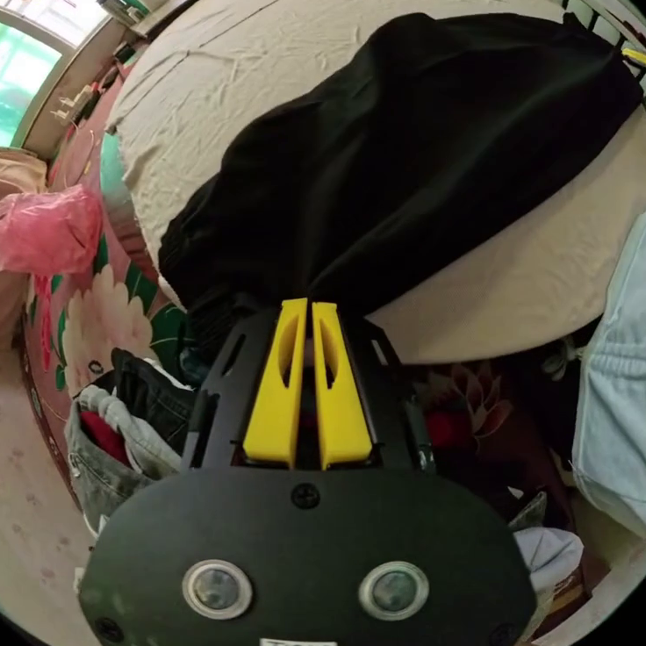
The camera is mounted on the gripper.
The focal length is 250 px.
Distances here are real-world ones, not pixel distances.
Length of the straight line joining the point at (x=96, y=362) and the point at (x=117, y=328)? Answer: approx. 22.0 centimeters
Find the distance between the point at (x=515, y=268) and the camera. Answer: approx. 22.9 centimeters
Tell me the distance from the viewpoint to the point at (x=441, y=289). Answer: approx. 25.0 centimeters
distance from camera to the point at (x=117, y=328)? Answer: approx. 52.7 centimeters
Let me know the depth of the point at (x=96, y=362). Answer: approx. 58.8 centimeters
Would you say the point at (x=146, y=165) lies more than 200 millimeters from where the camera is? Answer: yes
